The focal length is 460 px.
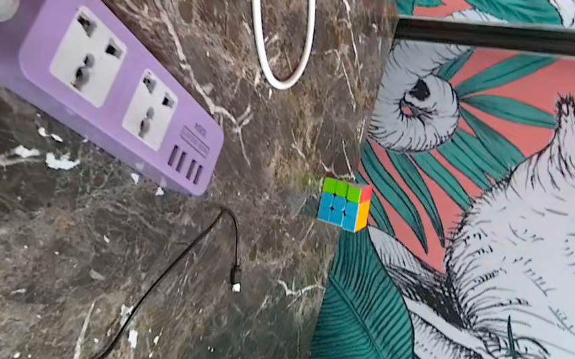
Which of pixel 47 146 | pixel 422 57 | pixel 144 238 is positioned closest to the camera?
pixel 47 146

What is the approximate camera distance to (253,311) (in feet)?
1.667

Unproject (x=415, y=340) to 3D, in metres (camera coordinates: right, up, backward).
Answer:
(0.207, -0.243, -0.747)

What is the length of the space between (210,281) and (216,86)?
0.163 metres

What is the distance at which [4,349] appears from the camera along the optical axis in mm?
240

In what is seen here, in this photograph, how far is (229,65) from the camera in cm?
37.4

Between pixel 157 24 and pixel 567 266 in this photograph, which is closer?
pixel 157 24

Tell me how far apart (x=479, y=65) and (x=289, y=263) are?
1.758 feet

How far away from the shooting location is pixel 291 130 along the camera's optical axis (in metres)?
0.509

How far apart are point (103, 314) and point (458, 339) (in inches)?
23.43

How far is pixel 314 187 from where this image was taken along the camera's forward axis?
606mm

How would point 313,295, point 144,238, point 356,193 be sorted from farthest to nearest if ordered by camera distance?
1. point 313,295
2. point 356,193
3. point 144,238

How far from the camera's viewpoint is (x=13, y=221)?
0.230 m

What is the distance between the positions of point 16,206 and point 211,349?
0.260 m

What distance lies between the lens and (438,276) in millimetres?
762

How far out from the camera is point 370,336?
2.538ft

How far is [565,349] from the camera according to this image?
26.41 inches

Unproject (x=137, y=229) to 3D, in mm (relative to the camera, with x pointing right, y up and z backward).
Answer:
(-101, -31, -314)

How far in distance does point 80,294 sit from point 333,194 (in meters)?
0.399

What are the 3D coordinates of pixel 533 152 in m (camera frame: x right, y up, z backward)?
(0.415, 0.044, -0.766)

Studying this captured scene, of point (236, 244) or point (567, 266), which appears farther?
point (567, 266)

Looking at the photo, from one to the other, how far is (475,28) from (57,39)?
0.811 metres

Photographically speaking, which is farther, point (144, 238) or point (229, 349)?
point (229, 349)
